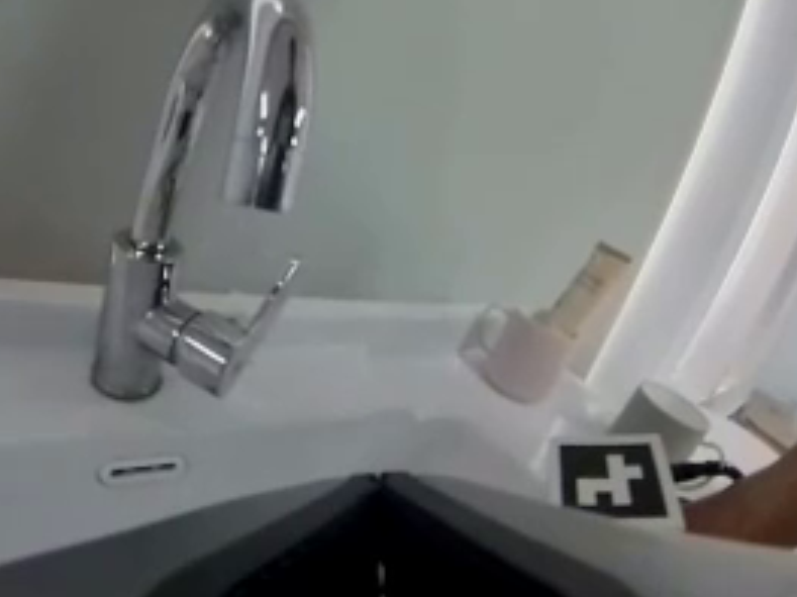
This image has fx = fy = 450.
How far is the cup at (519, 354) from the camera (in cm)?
52.2
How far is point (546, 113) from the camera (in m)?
0.71
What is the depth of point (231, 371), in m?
0.25
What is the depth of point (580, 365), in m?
1.26
